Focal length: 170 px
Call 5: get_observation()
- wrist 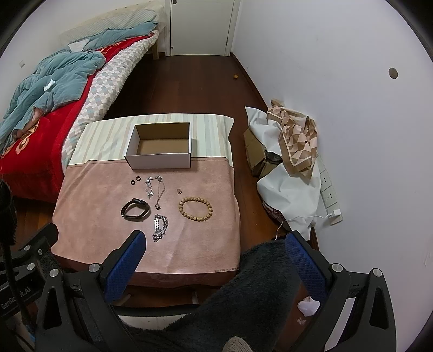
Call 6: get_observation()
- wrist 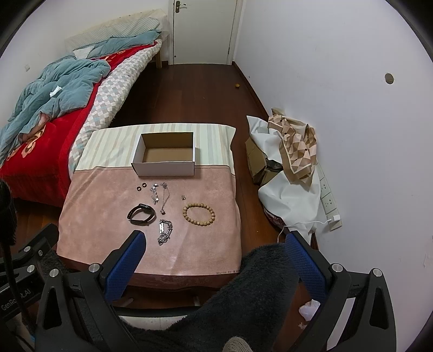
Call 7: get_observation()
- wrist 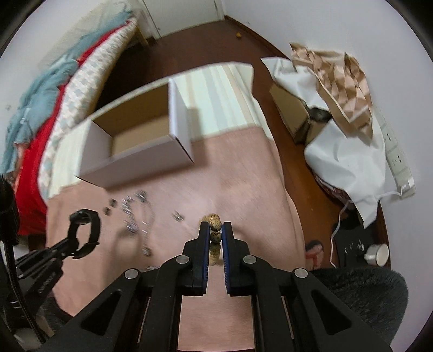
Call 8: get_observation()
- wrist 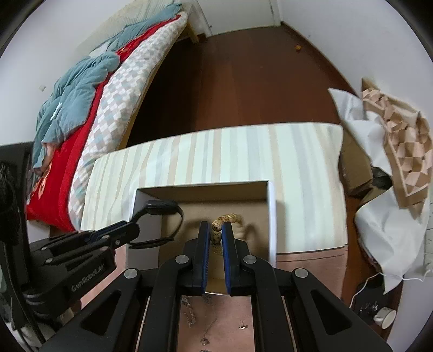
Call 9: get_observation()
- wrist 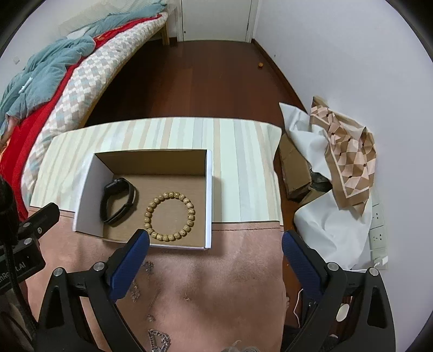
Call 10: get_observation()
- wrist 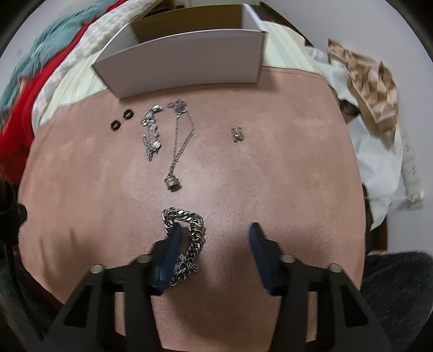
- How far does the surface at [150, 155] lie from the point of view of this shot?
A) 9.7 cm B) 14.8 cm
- B) 14.8 cm
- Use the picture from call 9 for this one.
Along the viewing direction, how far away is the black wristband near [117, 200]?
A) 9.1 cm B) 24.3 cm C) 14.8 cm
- B) 24.3 cm
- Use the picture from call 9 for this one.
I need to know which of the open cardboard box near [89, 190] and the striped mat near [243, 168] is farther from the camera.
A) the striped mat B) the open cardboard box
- A) the striped mat
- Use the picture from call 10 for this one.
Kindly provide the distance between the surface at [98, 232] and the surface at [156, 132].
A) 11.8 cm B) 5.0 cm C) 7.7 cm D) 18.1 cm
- A) 11.8 cm
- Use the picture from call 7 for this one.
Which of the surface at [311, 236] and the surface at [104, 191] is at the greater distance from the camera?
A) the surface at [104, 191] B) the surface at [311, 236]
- B) the surface at [311, 236]
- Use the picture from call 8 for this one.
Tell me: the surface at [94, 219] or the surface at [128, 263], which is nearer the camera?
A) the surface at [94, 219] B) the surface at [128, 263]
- B) the surface at [128, 263]
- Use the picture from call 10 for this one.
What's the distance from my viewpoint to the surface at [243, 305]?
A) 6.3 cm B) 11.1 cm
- B) 11.1 cm
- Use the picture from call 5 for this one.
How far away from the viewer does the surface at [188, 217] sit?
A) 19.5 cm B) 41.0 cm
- B) 41.0 cm
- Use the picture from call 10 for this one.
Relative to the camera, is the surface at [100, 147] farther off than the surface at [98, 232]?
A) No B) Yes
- B) Yes
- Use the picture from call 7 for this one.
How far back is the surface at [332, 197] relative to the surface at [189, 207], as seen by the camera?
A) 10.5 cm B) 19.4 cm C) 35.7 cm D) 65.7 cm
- C) 35.7 cm
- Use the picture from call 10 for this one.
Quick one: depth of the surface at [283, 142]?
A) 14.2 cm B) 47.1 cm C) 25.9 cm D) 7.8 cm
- A) 14.2 cm
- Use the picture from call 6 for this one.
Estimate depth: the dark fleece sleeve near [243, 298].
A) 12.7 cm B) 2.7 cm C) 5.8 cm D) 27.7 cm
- D) 27.7 cm
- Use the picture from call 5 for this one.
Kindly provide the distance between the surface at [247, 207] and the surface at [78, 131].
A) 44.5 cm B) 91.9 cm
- B) 91.9 cm
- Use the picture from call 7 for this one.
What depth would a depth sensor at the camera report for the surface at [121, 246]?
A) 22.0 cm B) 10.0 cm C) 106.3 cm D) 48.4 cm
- A) 22.0 cm
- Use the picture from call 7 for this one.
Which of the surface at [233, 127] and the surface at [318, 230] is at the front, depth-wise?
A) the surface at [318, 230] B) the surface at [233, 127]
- B) the surface at [233, 127]
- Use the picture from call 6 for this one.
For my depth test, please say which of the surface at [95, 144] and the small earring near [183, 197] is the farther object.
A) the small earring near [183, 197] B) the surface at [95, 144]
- B) the surface at [95, 144]
